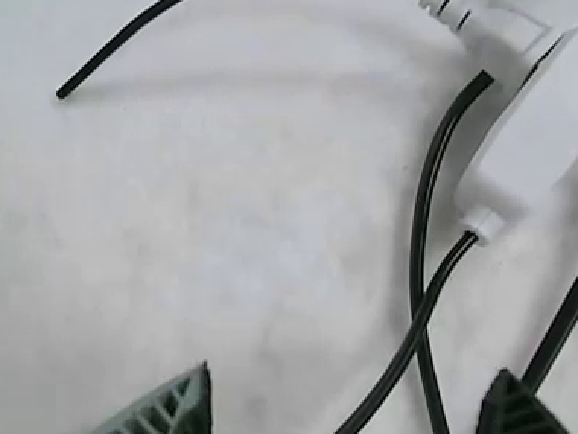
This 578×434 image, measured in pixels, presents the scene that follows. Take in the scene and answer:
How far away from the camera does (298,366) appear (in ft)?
0.541

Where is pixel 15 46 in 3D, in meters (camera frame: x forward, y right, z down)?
(0.202, -0.081, -0.050)

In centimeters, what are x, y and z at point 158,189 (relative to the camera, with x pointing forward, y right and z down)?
(18.4, -3.5, -0.7)

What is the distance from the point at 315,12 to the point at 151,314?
9.4cm

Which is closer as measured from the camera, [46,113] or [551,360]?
[551,360]

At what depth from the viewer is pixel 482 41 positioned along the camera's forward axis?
0.171 m

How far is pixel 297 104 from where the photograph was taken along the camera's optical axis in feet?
0.615

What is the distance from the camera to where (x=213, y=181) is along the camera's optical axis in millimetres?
183

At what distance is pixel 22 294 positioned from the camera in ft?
0.582

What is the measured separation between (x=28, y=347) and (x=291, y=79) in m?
0.099

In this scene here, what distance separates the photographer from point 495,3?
7.00 inches

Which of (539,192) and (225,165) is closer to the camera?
(539,192)

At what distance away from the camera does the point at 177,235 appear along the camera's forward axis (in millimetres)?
179

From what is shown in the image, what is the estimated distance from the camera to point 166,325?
17.1cm

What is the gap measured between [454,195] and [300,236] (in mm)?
39

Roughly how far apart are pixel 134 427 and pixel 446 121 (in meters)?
0.112

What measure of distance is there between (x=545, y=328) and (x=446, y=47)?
7.7 centimetres

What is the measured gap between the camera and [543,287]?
0.165 meters

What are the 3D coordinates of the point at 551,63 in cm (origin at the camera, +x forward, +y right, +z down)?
(16.1, 5.8, -3.4)

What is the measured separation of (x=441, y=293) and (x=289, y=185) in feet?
0.153

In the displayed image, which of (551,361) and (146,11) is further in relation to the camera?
(146,11)
